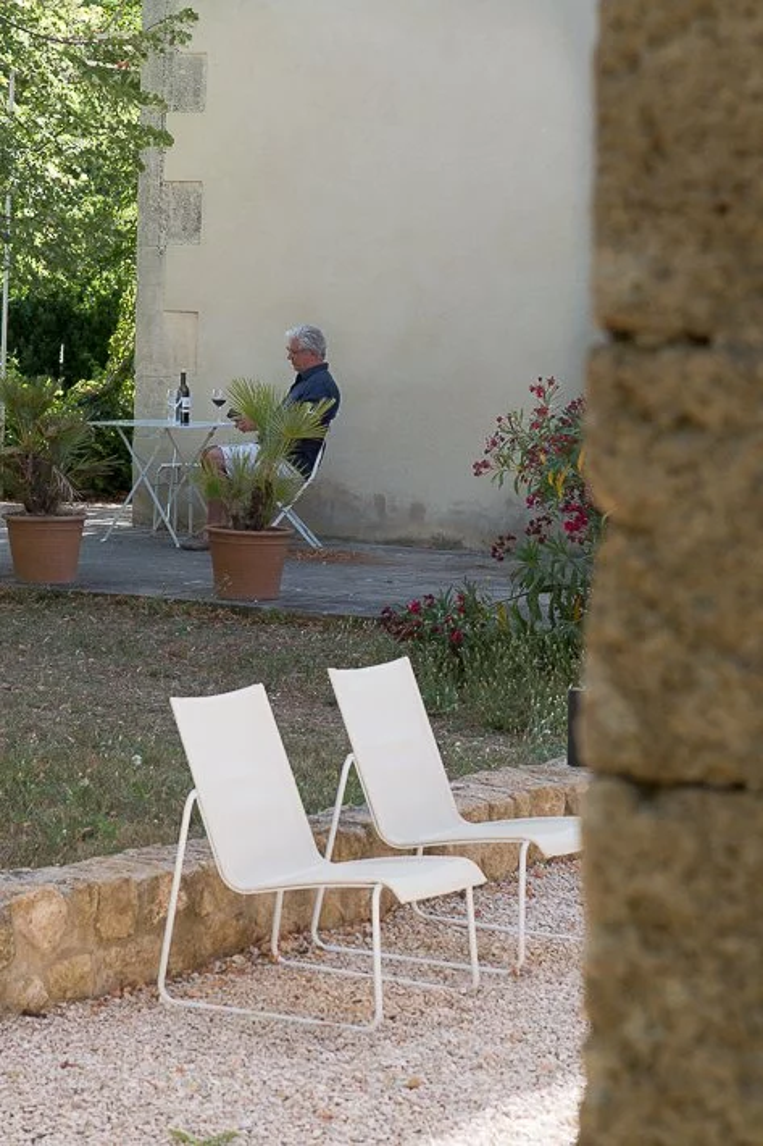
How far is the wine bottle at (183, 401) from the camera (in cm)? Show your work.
Endpoints: (183, 371), (182, 425)
Physical size ≈ 35.4 cm
Size in pixels = sqrt((183 - 182)^2 + (425 - 371)^2) = 54 px
Focal length ≈ 3540 px
Depth = focal length * physical size / size in pixels = 3540 * 35.4 / 54 = 2320.7 cm
